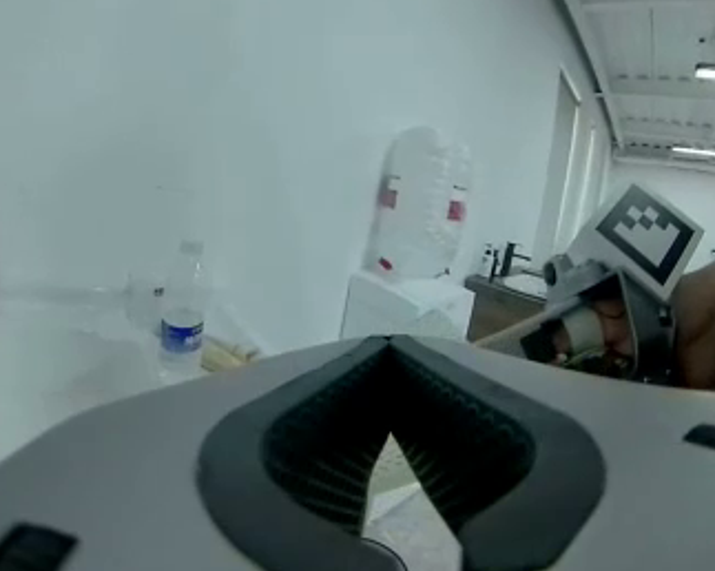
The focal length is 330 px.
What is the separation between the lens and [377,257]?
3.476 feet

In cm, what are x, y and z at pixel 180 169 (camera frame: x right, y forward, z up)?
(-37.0, 62.1, 21.8)

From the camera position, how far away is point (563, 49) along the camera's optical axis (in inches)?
75.84

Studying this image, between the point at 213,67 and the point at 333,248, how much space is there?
0.58 m

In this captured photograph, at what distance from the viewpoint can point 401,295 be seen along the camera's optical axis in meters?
0.94

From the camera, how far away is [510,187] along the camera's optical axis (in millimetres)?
1753

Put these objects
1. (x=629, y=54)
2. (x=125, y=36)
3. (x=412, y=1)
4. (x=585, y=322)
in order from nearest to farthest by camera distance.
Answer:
(x=585, y=322), (x=125, y=36), (x=412, y=1), (x=629, y=54)

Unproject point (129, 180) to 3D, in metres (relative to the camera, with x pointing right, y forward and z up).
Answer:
(-0.445, 0.564, 0.175)

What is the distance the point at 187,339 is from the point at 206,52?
55.3 centimetres

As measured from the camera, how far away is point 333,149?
856 mm

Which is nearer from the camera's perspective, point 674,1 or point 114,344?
point 114,344

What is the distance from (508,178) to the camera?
1695 millimetres

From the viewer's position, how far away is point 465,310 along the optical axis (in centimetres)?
107.0

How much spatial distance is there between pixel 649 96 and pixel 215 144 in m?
4.43

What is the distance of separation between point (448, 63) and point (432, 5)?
9.19 inches

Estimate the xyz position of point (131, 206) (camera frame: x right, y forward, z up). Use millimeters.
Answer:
(-446, 587, 128)

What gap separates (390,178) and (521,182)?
129.8 cm

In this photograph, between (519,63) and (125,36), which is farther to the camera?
(519,63)

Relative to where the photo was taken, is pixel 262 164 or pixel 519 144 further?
pixel 519 144

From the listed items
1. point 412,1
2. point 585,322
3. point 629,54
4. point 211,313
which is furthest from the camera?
point 629,54

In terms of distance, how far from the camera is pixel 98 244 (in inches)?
22.50

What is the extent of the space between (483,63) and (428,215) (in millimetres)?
922

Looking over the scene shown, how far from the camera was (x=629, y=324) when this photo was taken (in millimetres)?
150
